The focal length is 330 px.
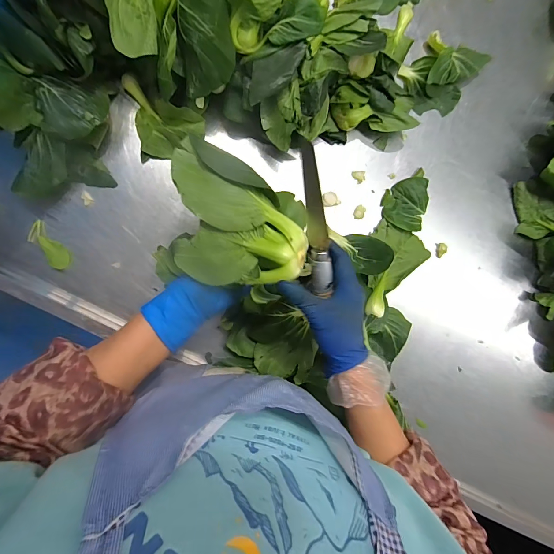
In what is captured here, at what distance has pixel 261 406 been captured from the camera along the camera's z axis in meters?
0.243

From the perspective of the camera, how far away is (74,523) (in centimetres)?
18.1

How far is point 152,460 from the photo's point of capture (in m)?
0.215

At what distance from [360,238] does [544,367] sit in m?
0.390

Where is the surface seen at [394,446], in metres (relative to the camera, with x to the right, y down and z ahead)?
(0.124, 0.177, 0.348)

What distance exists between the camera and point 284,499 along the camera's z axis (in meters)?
0.218

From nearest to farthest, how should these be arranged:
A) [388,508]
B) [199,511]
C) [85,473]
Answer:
1. [199,511]
2. [85,473]
3. [388,508]

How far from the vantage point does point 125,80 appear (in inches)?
17.52

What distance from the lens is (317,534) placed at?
20.8 centimetres

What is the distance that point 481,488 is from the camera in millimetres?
542

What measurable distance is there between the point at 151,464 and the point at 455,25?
0.703m

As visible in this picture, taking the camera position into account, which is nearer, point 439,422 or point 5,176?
point 5,176

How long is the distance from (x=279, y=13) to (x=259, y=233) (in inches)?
10.31

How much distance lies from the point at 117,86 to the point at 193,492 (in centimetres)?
49.6

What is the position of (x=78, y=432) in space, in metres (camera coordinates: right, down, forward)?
(-0.176, 0.137, 0.299)

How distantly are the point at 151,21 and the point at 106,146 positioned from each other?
0.601 ft

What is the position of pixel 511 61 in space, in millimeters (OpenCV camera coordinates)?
(389, -360, 520)

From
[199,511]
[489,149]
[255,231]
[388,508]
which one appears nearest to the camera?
[199,511]

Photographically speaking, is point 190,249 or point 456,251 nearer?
point 190,249

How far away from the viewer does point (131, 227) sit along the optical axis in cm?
46.4

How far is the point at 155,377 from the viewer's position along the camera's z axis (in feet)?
1.314

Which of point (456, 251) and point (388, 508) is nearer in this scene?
point (388, 508)

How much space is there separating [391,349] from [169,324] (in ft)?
1.091
